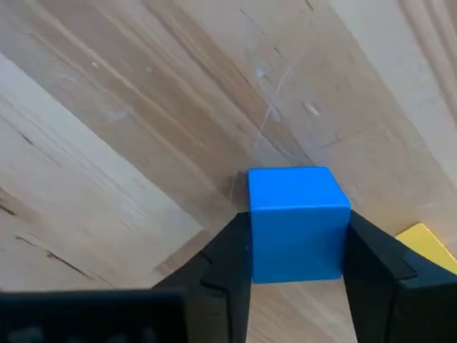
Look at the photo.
Input: When the yellow block located at (x=417, y=237) is pulled away from the small blue cube located at (x=299, y=201), which side of the yellow block located at (x=417, y=237) goes last, right or left?
[A] right
[B] left
Output: [B]
Input: Sweeping the gripper from the image's left edge toward its right edge, which object does it meet first, the yellow block located at (x=417, y=237) or the small blue cube located at (x=299, y=201)?
[A] the yellow block
[B] the small blue cube
Output: [B]
